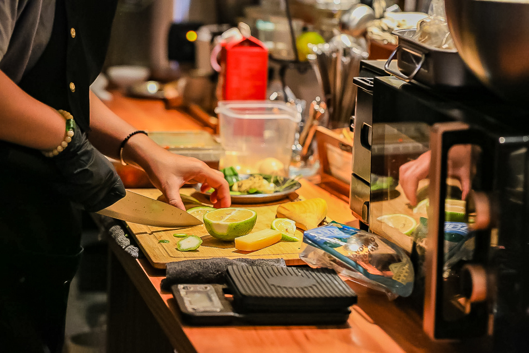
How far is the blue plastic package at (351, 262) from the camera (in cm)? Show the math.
Edges: (303, 234), (414, 279)
Actual size ≈ 16.2 cm
Size in the image = √((414 - 303)² + (279 - 234)²) = 120 px
Focal length ≈ 1380 px
Distance from the camera = focal length · actual size / size in the image = 1380 · 16.2 / 120 = 186.3 cm
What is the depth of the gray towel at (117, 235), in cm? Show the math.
Edges: (91, 215), (140, 249)
Actual size ≈ 9.0 cm
Size in the image = √((140 - 91)² + (249 - 215)²) = 60 px
Distance from the camera = focal length · actual size / size in the image = 1380 · 9.0 / 60 = 207.0 cm
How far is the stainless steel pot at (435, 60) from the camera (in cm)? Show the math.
Edges: (398, 43), (479, 85)
Actual size ≈ 12.0 cm
Size in the image = √((479 - 398)² + (85 - 43)²) = 91 px
Distance from the camera = focal length · actual size / size in the image = 1380 · 12.0 / 91 = 182.0 cm
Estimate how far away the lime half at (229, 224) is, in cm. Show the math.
Edges: (202, 219), (256, 219)
Actual size ≈ 8.0 cm
Size in the image = 256 - 202 = 54 px
Distance from the camera = focal length · actual size / size in the image = 1380 · 8.0 / 54 = 204.4 cm
